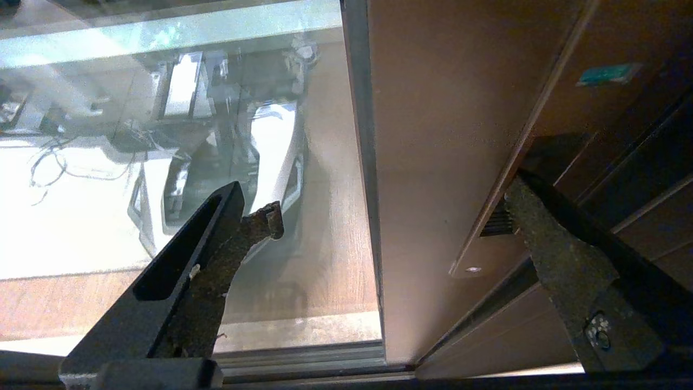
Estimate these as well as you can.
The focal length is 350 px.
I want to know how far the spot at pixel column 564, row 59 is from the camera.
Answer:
0.084 metres from the camera.
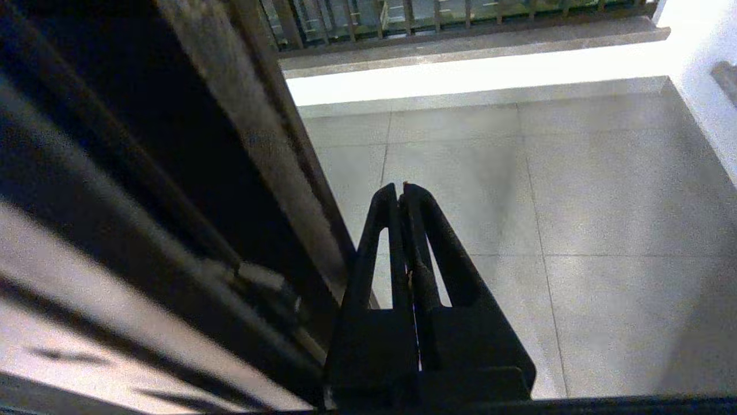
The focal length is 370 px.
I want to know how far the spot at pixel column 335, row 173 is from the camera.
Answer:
1.902 metres from the camera.
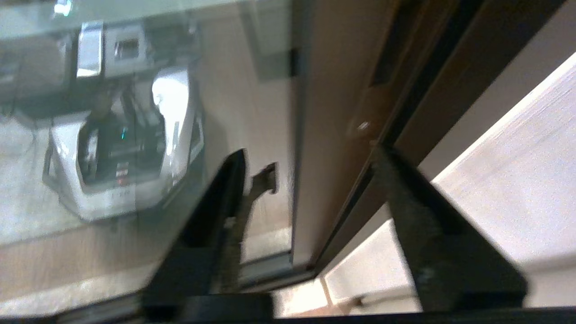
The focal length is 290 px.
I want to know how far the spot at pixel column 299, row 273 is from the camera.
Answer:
1.172 metres from the camera.
